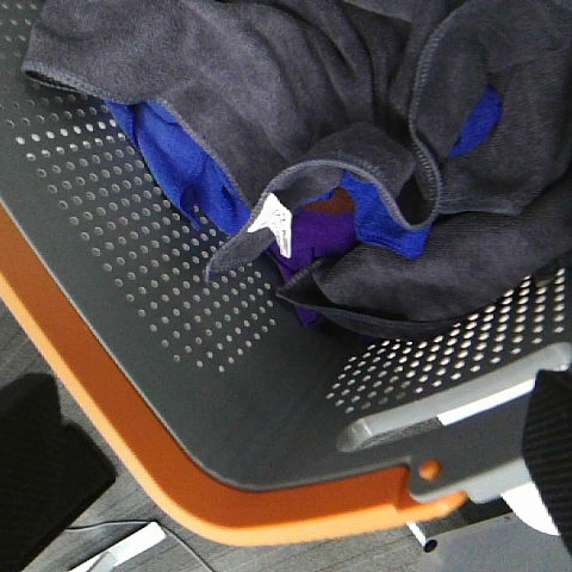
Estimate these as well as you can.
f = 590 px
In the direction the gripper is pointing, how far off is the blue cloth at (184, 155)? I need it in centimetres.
approximately 27.7 cm

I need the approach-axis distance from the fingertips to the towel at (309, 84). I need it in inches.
approximately 8.9 in

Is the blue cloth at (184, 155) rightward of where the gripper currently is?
no

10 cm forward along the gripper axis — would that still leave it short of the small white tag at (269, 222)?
yes

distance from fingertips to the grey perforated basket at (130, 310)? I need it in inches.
approximately 8.5 in

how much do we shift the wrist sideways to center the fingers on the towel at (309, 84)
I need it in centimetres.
right 1.1 cm

